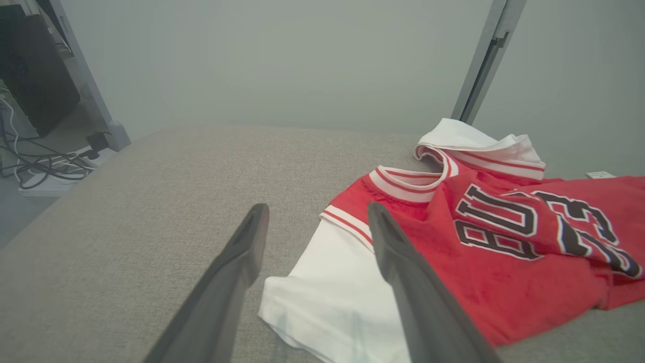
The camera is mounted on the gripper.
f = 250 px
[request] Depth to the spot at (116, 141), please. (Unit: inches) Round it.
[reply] around 29 in
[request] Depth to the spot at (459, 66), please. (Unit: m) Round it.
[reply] around 0.59 m
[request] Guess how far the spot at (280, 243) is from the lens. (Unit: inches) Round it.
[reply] around 9 in
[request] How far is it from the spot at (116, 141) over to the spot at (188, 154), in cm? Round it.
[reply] around 60 cm
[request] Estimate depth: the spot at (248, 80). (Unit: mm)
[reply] around 615 mm
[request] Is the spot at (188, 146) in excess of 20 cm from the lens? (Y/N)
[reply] Y
